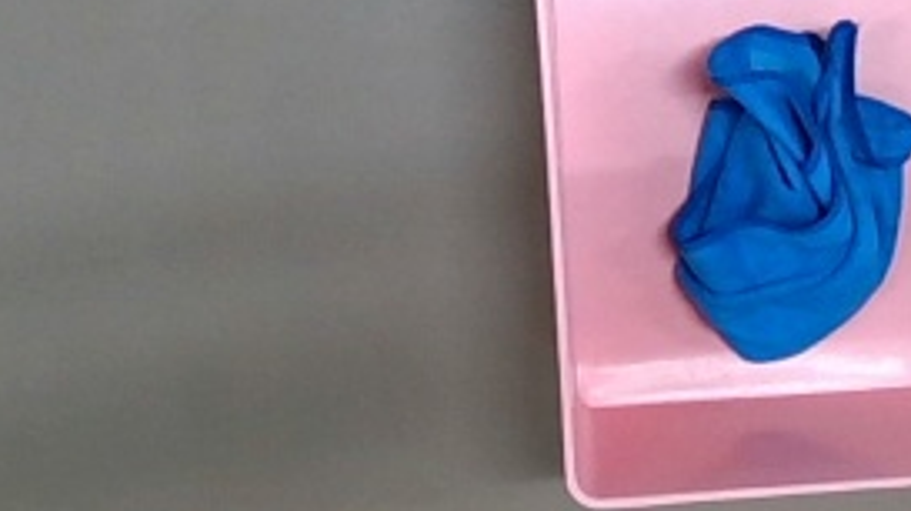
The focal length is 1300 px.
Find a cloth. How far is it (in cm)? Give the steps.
Pixel: (782, 232)
Opposite edges: (757, 358), (831, 29)
Apparent size = √((831 − 757)² + (358 − 29)²) = 337 px
Physical size ≈ 15.9 cm
Distance = focal length × physical size / apparent size = 1300 × 15.9 / 337 = 61.3 cm
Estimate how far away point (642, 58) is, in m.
0.62
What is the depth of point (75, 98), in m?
0.62
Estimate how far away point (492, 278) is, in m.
0.63
